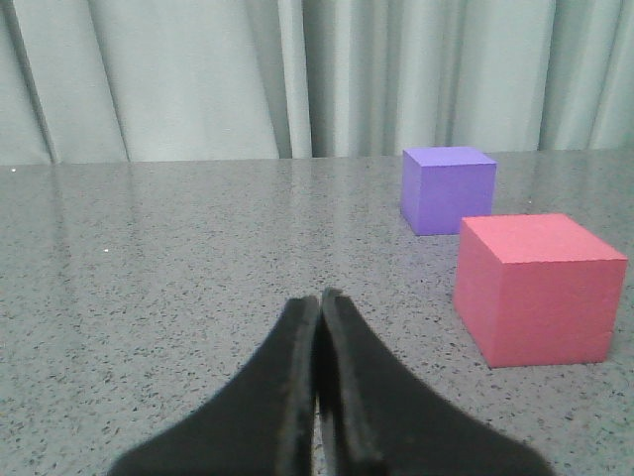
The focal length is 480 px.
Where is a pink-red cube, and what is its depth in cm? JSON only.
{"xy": [540, 282], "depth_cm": 22.9}
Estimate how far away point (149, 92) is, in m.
0.615
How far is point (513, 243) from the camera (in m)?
0.244
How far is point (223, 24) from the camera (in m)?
0.585
